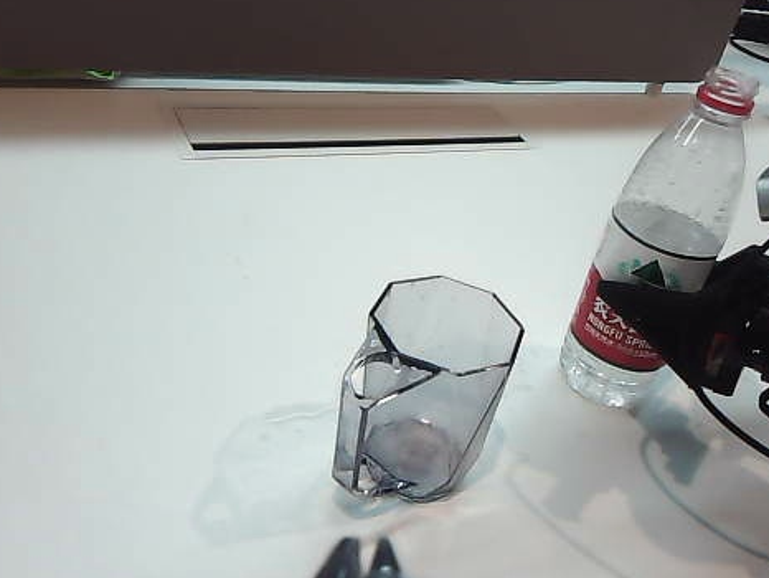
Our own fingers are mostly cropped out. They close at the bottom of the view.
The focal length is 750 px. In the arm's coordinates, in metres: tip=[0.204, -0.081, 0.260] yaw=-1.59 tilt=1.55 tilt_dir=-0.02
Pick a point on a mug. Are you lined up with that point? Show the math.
Mug: at (424, 390)
Going straight down, the gripper lands: below the picture
Offset right in the picture ≈ 0.025 m
Offset up in the picture ≈ 0.214 m
Picture right, in the arm's axes = (cos(yaw), sin(yaw)) = (cos(-1.59), sin(-1.59)) = (-0.019, -1.000)
Picture up, in the arm's axes = (-sin(yaw), cos(yaw)) = (1.000, -0.019)
Move = offset right * picture right + offset up * picture up = 0.025 * (-0.019, -1.000) + 0.214 * (1.000, -0.019) = (0.214, -0.029) m
Target = tip + move = (0.204, -0.081) + (0.214, -0.029) = (0.418, -0.110) m
Distance to move = sqrt(0.214^2 + (-0.029)^2) = 0.216 m
Lined up (within 0.02 m)? 0.216 >= 0.02, so no
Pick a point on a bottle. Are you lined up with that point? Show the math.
Bottle: at (659, 241)
Going straight down, the gripper lands: below the picture
Offset right in the picture ≈ 0.151 m
Offset up in the picture ≈ 0.320 m
Picture right, in the arm's axes = (cos(yaw), sin(yaw)) = (cos(-1.59), sin(-1.59)) = (-0.019, -1.000)
Picture up, in the arm's axes = (-sin(yaw), cos(yaw)) = (1.000, -0.019)
Move = offset right * picture right + offset up * picture up = 0.151 * (-0.019, -1.000) + 0.320 * (1.000, -0.019) = (0.317, -0.157) m
Target = tip + move = (0.204, -0.081) + (0.317, -0.157) = (0.521, -0.238) m
Distance to move = sqrt(0.317^2 + (-0.157)^2) = 0.354 m
Lined up (within 0.02 m)? 0.354 >= 0.02, so no
